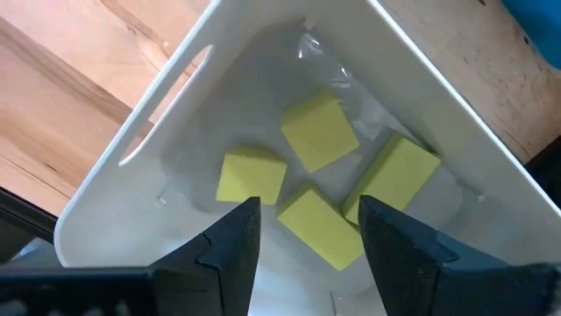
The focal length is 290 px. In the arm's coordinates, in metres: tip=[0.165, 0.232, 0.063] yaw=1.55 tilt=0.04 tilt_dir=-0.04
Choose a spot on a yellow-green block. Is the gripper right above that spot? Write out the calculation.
Yellow-green block: pixel (316, 128)
Where the gripper would land: (306, 157)
Gap right in the picture ≈ 0.006 m
Gap up in the picture ≈ 0.016 m
Picture right, in the arm's axes = (cos(yaw), sin(yaw)) = (cos(1.55), sin(1.55)) = (0.021, 1.000)
Picture up, in the arm's axes = (-sin(yaw), cos(yaw)) = (-1.000, 0.021)
Move = gap right * picture right + gap up * picture up = 0.006 * (0.021, 1.000) + 0.016 * (-1.000, 0.021) = (-0.016, 0.006) m
Goal = tip + move = (0.165, 0.232) + (-0.016, 0.006) = (0.149, 0.238) m
Length of the move = sqrt((-0.016)^2 + 0.006^2) = 0.017 m
Lined up (within 0.02 m)? 0.017 < 0.02, so yes
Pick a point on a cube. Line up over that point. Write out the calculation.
Cube: pixel (254, 167)
Where the gripper would land: (306, 157)
Gap right in the picture ≈ -0.029 m
Gap up in the picture ≈ -0.008 m
Picture right, in the arm's axes = (cos(yaw), sin(yaw)) = (cos(1.55), sin(1.55)) = (0.021, 1.000)
Picture up, in the arm's axes = (-sin(yaw), cos(yaw)) = (-1.000, 0.021)
Move = gap right * picture right + gap up * picture up = -0.029 * (0.021, 1.000) + (-0.008) * (-1.000, 0.021) = (0.007, -0.029) m
Goal = tip + move = (0.165, 0.232) + (0.007, -0.029) = (0.172, 0.203) m
Length of the move = sqrt(0.007^2 + (-0.029)^2) = 0.030 m
Lined up before moving (within 0.02 m)? 0.030 >= 0.02, so no
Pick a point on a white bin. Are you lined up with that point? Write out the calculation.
White bin: pixel (514, 220)
Where the gripper would land: (306, 157)
Gap right in the picture ≈ 0.120 m
Gap up in the picture ≈ -0.035 m
Picture right, in the arm's axes = (cos(yaw), sin(yaw)) = (cos(1.55), sin(1.55)) = (0.021, 1.000)
Picture up, in the arm's axes = (-sin(yaw), cos(yaw)) = (-1.000, 0.021)
Move = gap right * picture right + gap up * picture up = 0.120 * (0.021, 1.000) + (-0.035) * (-1.000, 0.021) = (0.038, 0.119) m
Goal = tip + move = (0.165, 0.232) + (0.038, 0.119) = (0.203, 0.351) m
Length of the move = sqrt(0.038^2 + 0.119^2) = 0.125 m
Lined up (within 0.02 m)? 0.125 >= 0.02, so no
